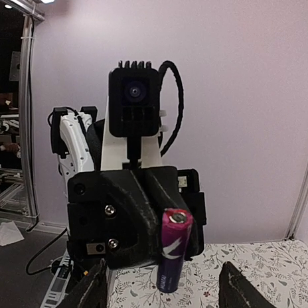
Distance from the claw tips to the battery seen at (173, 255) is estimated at 2.6 cm.
